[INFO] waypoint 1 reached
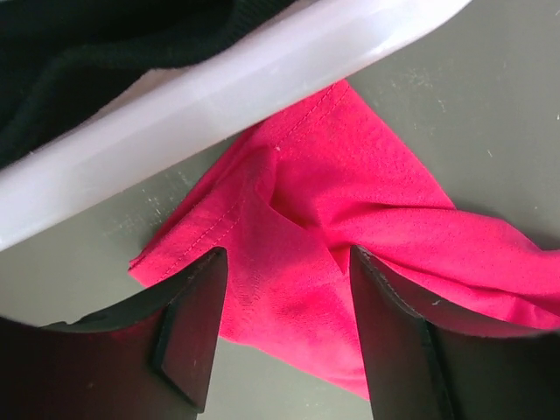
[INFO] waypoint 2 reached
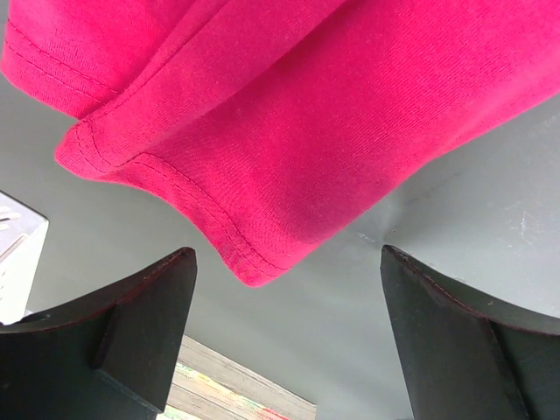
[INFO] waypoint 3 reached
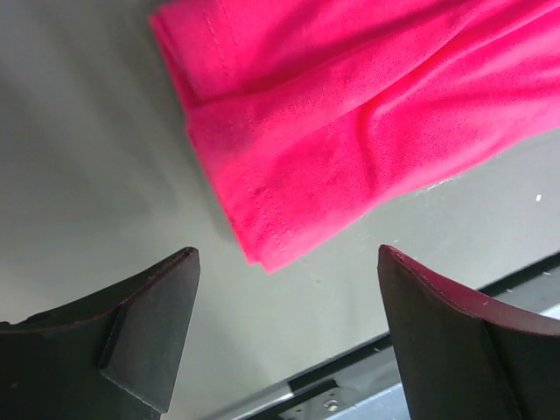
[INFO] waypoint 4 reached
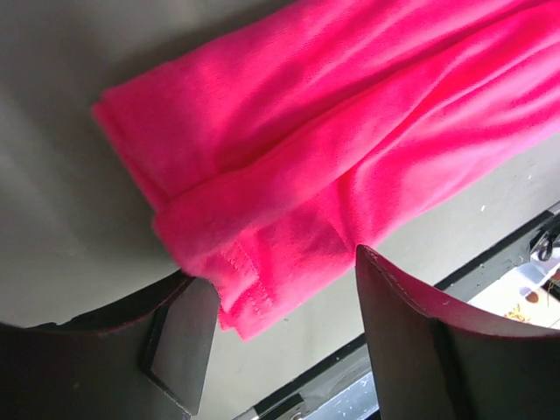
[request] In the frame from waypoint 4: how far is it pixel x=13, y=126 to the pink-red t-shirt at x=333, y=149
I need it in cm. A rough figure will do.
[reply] 9 centimetres.
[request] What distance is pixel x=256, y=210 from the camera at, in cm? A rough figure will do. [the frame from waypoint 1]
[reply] 16 centimetres.
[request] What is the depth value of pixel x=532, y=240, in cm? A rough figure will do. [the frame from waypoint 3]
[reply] 34 centimetres.
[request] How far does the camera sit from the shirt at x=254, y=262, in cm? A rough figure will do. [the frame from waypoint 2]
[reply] 13 centimetres.
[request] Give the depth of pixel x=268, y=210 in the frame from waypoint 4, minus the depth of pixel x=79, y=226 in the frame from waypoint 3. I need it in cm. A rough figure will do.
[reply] -3 centimetres.
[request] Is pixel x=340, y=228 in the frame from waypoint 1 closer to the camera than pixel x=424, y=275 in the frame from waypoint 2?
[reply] No.
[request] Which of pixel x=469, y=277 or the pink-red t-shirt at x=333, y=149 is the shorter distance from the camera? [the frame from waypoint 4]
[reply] The pink-red t-shirt at x=333, y=149.
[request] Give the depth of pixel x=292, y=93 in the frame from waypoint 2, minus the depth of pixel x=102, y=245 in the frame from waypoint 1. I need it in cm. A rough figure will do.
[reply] -9 centimetres.
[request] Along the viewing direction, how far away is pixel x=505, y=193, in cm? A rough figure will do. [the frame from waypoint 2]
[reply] 12 centimetres.
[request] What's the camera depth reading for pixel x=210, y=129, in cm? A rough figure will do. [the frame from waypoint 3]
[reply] 13 centimetres.
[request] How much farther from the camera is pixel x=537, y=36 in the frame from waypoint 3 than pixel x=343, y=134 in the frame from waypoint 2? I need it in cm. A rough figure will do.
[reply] 7 centimetres.
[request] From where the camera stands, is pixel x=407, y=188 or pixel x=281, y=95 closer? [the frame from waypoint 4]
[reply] Pixel x=281, y=95.
